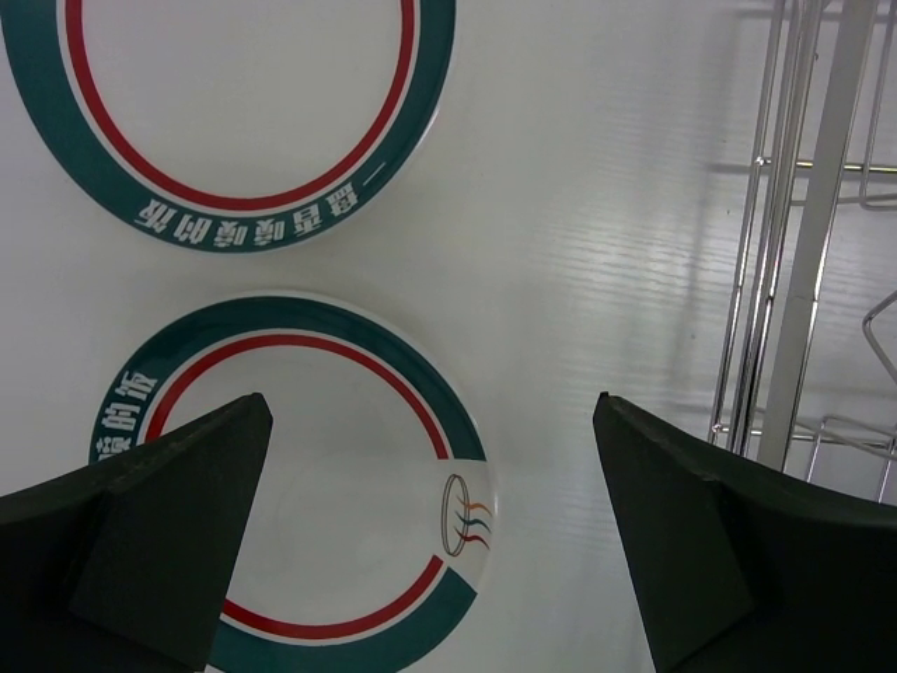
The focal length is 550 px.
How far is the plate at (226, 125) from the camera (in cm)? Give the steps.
True size ~ 18.2 cm
Edge pixels: (37, 126), (426, 126)
Apparent size = 426 - 37 = 389 px
Distance from the camera = focal length * true size / apparent size = 550 * 18.2 / 389 = 25.7 cm
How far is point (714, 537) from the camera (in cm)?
8.2
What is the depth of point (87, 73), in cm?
25.2
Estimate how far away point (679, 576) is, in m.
0.095
